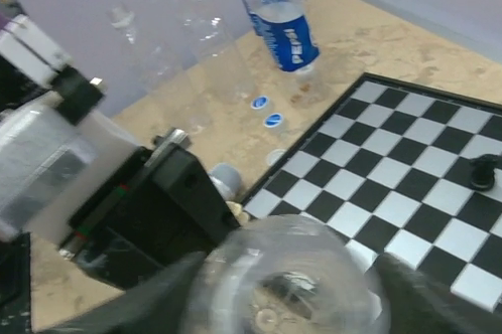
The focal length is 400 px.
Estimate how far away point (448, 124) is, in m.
0.454
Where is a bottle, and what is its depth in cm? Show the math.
Pixel: (212, 43)
Endpoints: (188, 46), (226, 26)
Span in pixels = sqrt((226 - 188)^2 + (46 - 26)^2) = 43 px
Real span: about 6.3 cm
Depth = focal length * real span / span in pixels = 400 * 6.3 / 43 = 58.6 cm
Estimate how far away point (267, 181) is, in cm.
49.6
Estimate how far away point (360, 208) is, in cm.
42.4
